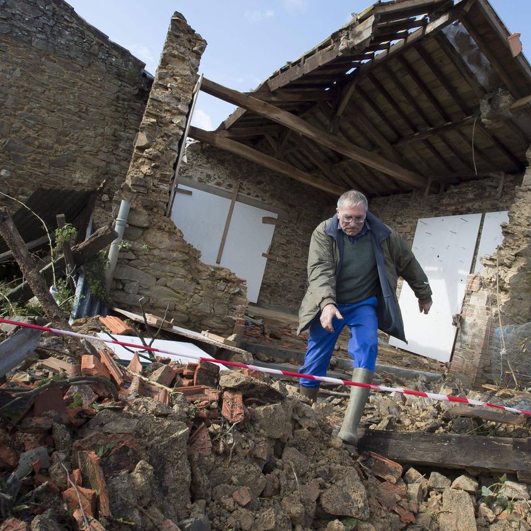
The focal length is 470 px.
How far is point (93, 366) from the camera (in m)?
2.594
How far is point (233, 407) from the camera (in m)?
2.611
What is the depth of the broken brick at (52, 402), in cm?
208.4
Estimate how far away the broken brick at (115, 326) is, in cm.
439.8
